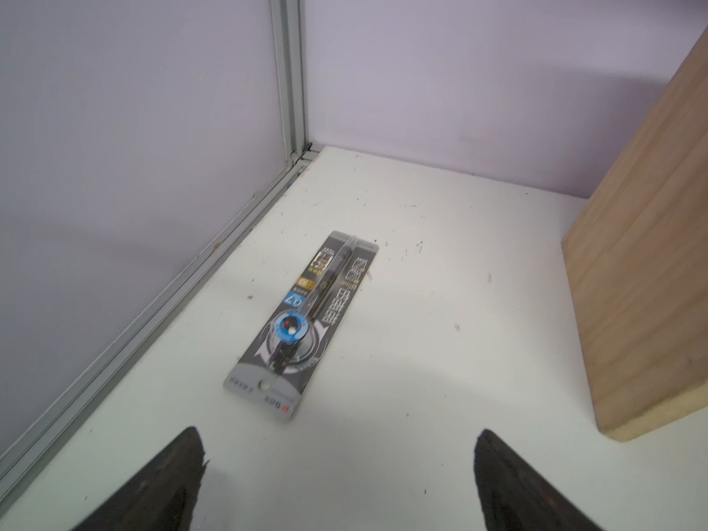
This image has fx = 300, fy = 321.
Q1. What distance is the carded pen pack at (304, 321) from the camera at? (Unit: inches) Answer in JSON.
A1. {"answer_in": 9.1}

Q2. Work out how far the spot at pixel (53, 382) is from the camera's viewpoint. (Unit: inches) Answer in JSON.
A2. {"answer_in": 8.3}

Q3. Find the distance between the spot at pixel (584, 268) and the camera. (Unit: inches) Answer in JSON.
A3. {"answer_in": 11.2}

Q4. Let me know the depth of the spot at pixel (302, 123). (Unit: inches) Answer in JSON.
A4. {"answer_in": 18.2}

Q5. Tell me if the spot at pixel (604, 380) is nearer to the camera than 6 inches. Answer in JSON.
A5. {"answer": false}

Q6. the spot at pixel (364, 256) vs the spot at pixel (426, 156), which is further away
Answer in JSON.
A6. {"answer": "spot at pixel (426, 156)"}

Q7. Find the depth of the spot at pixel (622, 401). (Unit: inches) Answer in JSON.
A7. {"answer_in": 7.9}

